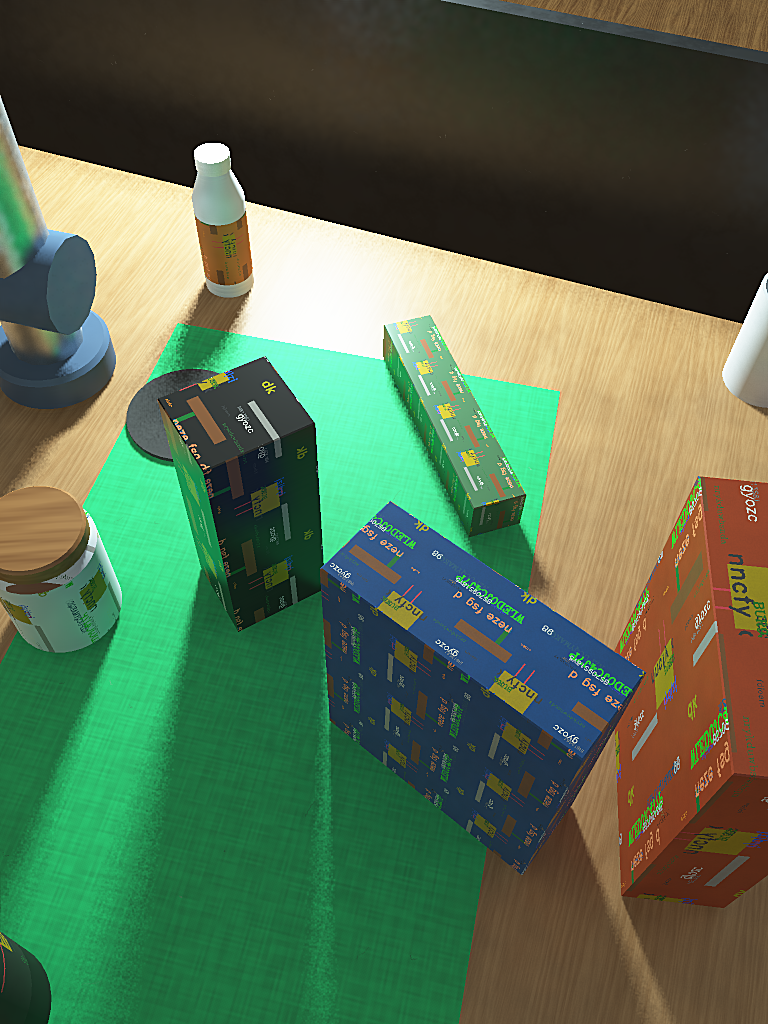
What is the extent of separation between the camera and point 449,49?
873 millimetres

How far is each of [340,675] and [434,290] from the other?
0.465 meters

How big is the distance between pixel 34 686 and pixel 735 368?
627 mm

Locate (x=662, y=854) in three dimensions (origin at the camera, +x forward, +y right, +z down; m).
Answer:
(0.503, 0.151, 0.185)

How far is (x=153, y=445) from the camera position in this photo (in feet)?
2.543

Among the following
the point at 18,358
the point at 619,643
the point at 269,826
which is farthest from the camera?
the point at 18,358

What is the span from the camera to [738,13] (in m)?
2.720

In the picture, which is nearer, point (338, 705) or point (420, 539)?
point (420, 539)

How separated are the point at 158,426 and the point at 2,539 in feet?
0.718

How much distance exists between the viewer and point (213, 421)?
54.7cm

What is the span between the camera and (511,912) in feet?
1.874

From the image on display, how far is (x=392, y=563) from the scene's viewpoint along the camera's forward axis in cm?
48.4

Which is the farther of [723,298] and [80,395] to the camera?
[723,298]

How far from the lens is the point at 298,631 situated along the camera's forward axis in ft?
2.234

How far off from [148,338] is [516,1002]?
0.618 m

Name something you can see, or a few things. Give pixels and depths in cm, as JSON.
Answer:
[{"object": "jar", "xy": [55, 570], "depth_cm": 59.0}, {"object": "bottle", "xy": [221, 223], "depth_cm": 82.1}]

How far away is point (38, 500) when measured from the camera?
0.614 meters

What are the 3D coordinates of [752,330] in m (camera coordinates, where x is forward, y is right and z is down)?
(0.779, 0.308, -0.152)
